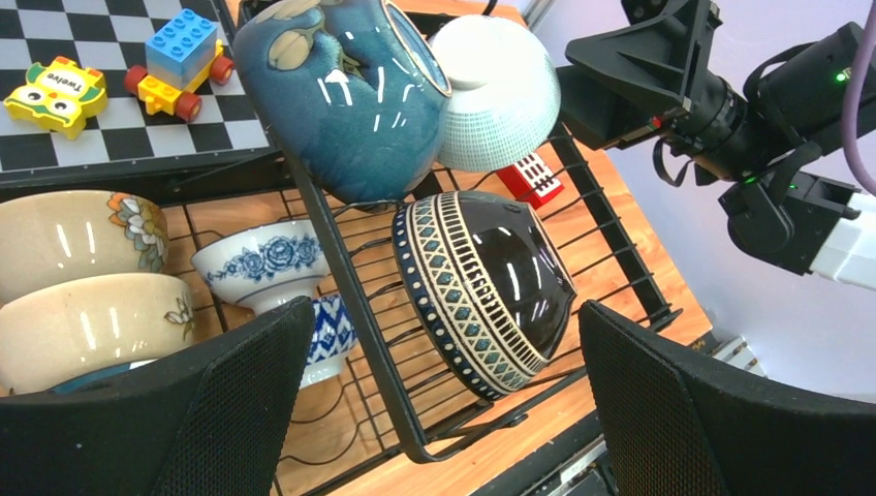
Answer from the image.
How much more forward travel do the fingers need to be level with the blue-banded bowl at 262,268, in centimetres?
about 12.0 centimetres
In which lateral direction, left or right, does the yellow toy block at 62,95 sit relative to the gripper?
left
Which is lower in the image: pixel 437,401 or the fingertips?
pixel 437,401
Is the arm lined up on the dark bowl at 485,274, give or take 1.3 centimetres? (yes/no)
no
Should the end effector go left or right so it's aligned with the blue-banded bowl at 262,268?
left
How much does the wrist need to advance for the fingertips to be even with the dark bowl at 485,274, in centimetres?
about 3.3 centimetres
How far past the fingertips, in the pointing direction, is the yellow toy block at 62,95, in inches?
about 10.5 inches
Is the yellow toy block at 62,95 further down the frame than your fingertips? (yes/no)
no
